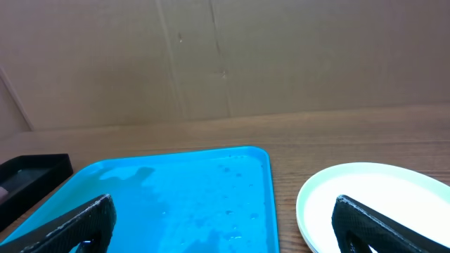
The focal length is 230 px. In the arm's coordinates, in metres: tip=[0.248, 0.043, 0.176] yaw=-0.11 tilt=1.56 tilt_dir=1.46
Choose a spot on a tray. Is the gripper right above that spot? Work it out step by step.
Tray: pixel (194, 199)
Going straight down, the gripper lands: below the image
Offset right in the image ≈ -0.081 m
Offset up in the image ≈ 0.212 m
Image right, in the arm's axes = (cos(yaw), sin(yaw)) = (cos(-0.11), sin(-0.11)) = (0.994, -0.110)
Image up, in the arm's axes = (-sin(yaw), cos(yaw)) = (0.110, 0.994)
Move = offset right * image right + offset up * image up = -0.081 * (0.994, -0.110) + 0.212 * (0.110, 0.994) = (-0.057, 0.220) m
New position = tip + move = (0.248, 0.043) + (-0.057, 0.220) = (0.191, 0.263) m
Distance to move = sqrt((-0.057)^2 + 0.220^2) = 0.227 m
Lined up (within 0.02 m)? 0.227 >= 0.02, so no
